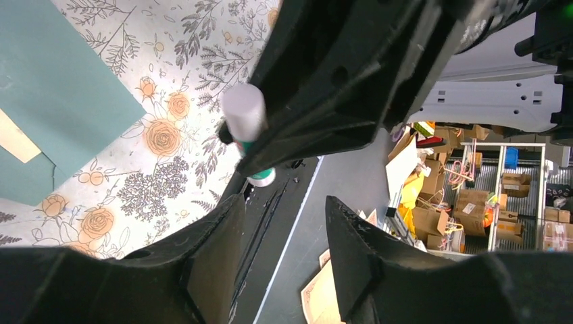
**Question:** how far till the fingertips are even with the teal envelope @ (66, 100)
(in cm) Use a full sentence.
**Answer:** For the fingertips to be even with the teal envelope @ (66, 100), the arm must advance 12.1 cm.

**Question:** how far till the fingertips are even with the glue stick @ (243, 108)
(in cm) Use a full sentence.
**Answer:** For the fingertips to be even with the glue stick @ (243, 108), the arm must advance 2.4 cm.

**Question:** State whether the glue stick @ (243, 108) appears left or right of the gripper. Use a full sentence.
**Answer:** Relative to the gripper, the glue stick @ (243, 108) is on the left.

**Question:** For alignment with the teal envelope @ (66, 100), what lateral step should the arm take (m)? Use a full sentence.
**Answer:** Lining my fingers up with the teal envelope @ (66, 100) takes a sideways move of 0.190 m to the left.

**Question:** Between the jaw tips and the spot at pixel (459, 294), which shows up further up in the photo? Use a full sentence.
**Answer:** The jaw tips are further up in the photo.

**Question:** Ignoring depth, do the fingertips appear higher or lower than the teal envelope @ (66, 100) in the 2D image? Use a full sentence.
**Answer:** In the 2D image, the fingertips appear lower than the teal envelope @ (66, 100).

